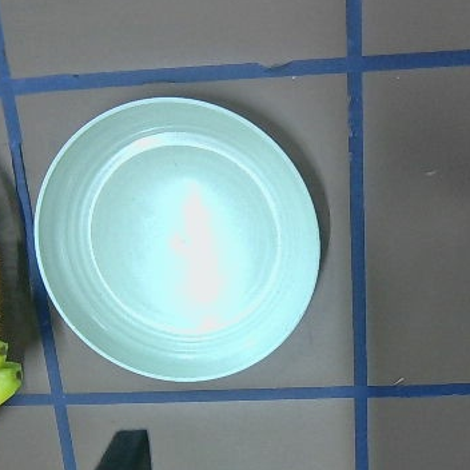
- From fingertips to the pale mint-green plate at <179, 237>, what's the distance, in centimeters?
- 30.8 centimeters.
